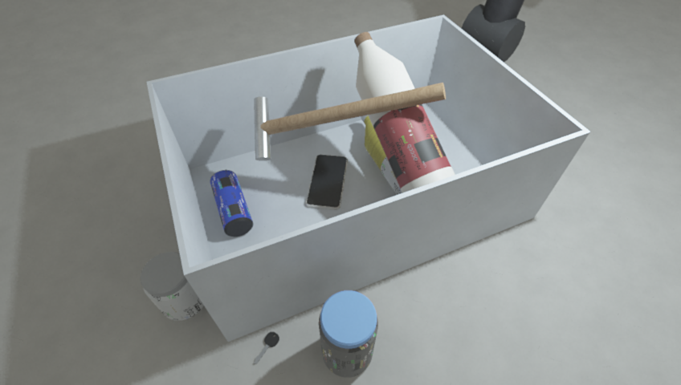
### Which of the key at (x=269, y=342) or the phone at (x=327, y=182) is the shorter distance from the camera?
The key.

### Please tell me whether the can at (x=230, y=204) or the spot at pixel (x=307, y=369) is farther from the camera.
The can at (x=230, y=204).

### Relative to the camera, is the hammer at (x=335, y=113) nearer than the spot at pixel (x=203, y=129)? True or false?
True.

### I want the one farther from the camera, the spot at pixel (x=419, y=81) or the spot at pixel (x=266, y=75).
The spot at pixel (x=419, y=81).

